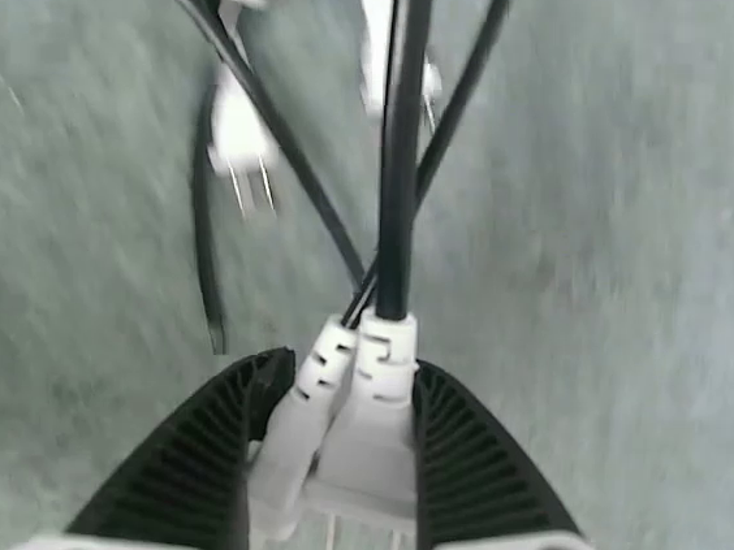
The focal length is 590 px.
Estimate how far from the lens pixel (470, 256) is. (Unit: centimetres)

23.1 cm

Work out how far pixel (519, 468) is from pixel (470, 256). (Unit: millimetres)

144 mm

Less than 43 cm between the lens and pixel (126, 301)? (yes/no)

Yes

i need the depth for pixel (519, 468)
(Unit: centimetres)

9.3 cm

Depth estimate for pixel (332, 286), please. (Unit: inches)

8.8 in

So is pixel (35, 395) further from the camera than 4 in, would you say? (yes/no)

Yes

